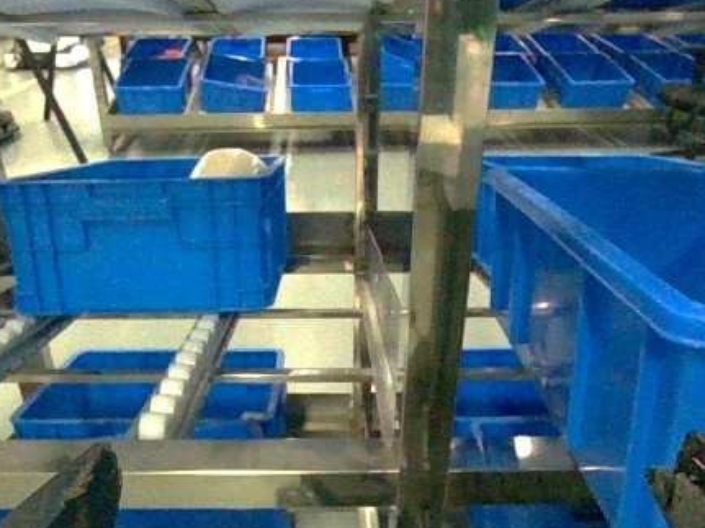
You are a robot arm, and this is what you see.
### What's the camera depth reading for the surface at [684, 504]?
4 inches

### Estimate depth: the surface at [408, 394].
(1) 49 inches (2) 30 inches (3) 18 inches (4) 11 inches
3

### Distance of the surface at [463, 210] from the lens?
(1) 8 inches (2) 16 inches (3) 4 inches (4) 2 inches
2

### Need depth of the surface at [601, 443] from the camera.
(1) 27 inches (2) 16 inches
2

### What is the depth value of the surface at [202, 18]?
(1) 31 inches (2) 17 inches
1

### Please determine how far apart the surface at [601, 443] and the surface at [408, 394] are.
(1) 5 inches (2) 2 inches
1

### Has the surface at [455, 365] got more than 9.5 inches of space between it and the camera?
(1) No (2) Yes
2

### Quick one: depth of the surface at [432, 422]?
(1) 18 inches (2) 9 inches (3) 5 inches
1

